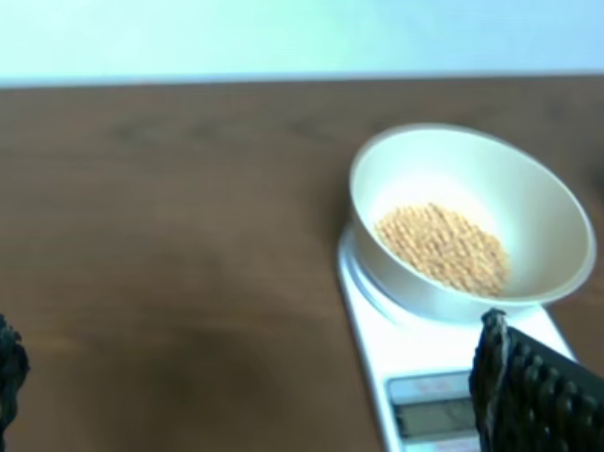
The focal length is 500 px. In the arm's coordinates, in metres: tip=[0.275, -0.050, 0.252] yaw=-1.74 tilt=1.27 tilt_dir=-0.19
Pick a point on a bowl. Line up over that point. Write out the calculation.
Bowl: at (443, 166)
Spot straight below the gripper: below the picture
Gap right in the picture ≈ 0.175 m
Gap up in the picture ≈ 0.261 m
Picture right, in the arm's axes = (cos(yaw), sin(yaw)) = (cos(-1.74), sin(-1.74)) = (-0.168, -0.986)
Picture up, in the arm's axes = (-sin(yaw), cos(yaw)) = (0.986, -0.168)
Move = gap right × picture right + gap up × picture up = 0.175 × (-0.168, -0.986) + 0.261 × (0.986, -0.168) = (0.228, -0.216) m
New position = tip + move = (0.275, -0.050) + (0.228, -0.216) = (0.503, -0.266) m
Length of the move = √(0.228² + (-0.216)²) = 0.314 m
Already lined up (within 0.02 m)? 0.314 ≥ 0.02, so no
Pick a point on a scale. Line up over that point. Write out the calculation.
Scale: at (417, 350)
Spot straight below the gripper: below the picture
Gap right in the picture ≈ 0.136 m
Gap up in the picture ≈ 0.126 m
Picture right, in the arm's axes = (cos(yaw), sin(yaw)) = (cos(-1.74), sin(-1.74)) = (-0.168, -0.986)
Picture up, in the arm's axes = (-sin(yaw), cos(yaw)) = (0.986, -0.168)
Move = gap right × picture right + gap up × picture up = 0.136 × (-0.168, -0.986) + 0.126 × (0.986, -0.168) = (0.101, -0.155) m
New position = tip + move = (0.275, -0.050) + (0.101, -0.155) = (0.376, -0.205) m
Length of the move = √(0.101² + (-0.155)²) = 0.185 m
Already lined up (within 0.02 m)? 0.185 ≥ 0.02, so no
